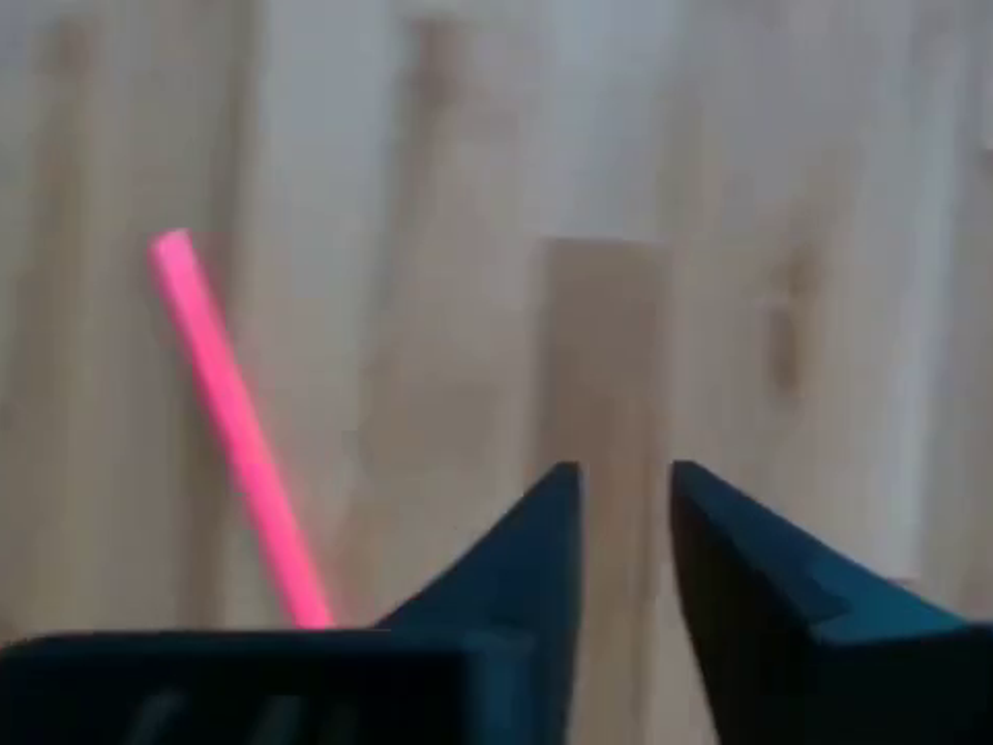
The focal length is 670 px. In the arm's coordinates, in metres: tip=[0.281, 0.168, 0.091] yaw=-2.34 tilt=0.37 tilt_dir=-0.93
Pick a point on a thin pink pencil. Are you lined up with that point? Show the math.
Thin pink pencil: at (181, 278)
Going straight down, the gripper lands at: (586, 433)
Error right in the picture ≈ -0.117 m
Error up in the picture ≈ 0.046 m
Picture right, in the arm's axes = (cos(yaw), sin(yaw)) = (cos(-2.34), sin(-2.34)) = (-0.696, -0.718)
Picture up, in the arm's axes = (-sin(yaw), cos(yaw)) = (0.718, -0.696)
Move = error right × picture right + error up × picture up = -0.117 × (-0.696, -0.718) + 0.046 × (0.718, -0.696) = (0.114, 0.052) m
Target = tip + move = (0.281, 0.168) + (0.114, 0.052) = (0.395, 0.220) m
Distance to move = √(0.114² + 0.052²) = 0.125 m
Lined up (within 0.02 m)? 0.125 ≥ 0.02, so no
